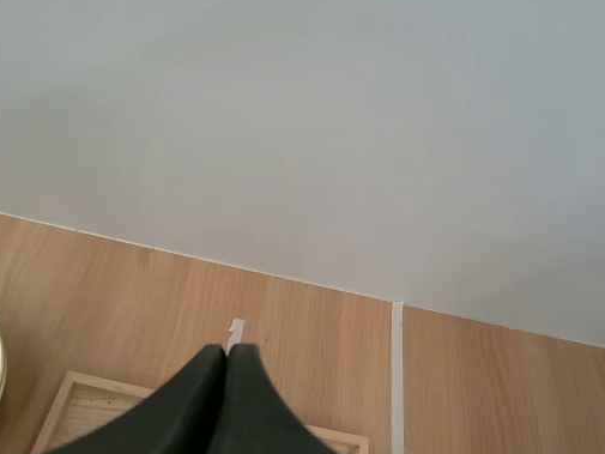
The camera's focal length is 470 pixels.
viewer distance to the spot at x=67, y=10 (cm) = 28.2
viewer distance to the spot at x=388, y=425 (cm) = 42.7
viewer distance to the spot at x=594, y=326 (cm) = 49.8
